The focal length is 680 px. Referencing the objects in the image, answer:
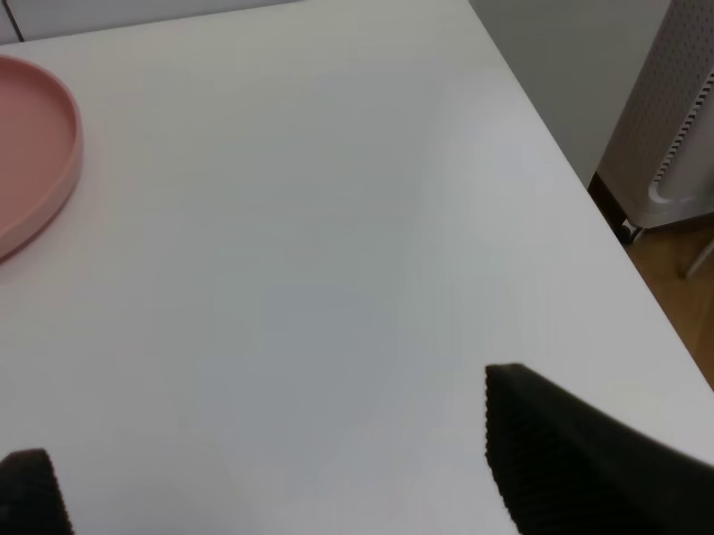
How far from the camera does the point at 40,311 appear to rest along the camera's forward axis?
37.0cm

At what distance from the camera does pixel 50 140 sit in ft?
1.494

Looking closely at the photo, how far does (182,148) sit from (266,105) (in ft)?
0.228

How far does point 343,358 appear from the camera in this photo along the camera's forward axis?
353 mm

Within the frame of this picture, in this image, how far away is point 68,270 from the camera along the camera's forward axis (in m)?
0.388

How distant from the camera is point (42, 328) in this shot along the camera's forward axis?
36.3 centimetres

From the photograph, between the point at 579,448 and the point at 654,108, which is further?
the point at 654,108

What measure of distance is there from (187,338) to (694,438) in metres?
0.257

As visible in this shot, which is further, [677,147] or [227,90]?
[677,147]

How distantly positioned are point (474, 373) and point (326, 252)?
0.371ft

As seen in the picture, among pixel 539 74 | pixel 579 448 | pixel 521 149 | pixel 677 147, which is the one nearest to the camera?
pixel 579 448

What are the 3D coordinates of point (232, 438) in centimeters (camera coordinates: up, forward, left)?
(-8.1, 32.4, 6.0)

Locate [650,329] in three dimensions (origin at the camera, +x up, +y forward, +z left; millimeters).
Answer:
(-33, 368, -156)

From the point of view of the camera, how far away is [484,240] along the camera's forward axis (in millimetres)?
406

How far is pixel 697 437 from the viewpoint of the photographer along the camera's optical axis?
12.94 inches

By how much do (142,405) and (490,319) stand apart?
18.5 cm

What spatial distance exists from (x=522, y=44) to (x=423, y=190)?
330 mm

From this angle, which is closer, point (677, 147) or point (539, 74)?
point (539, 74)

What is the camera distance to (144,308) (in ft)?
1.221

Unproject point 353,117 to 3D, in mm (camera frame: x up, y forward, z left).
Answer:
(105, 476, 4)

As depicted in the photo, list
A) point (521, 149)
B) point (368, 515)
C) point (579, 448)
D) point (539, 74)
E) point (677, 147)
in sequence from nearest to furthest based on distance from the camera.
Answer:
point (579, 448), point (368, 515), point (521, 149), point (539, 74), point (677, 147)

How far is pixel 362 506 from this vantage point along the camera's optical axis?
12.01 inches

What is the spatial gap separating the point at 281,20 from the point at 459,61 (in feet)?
0.481
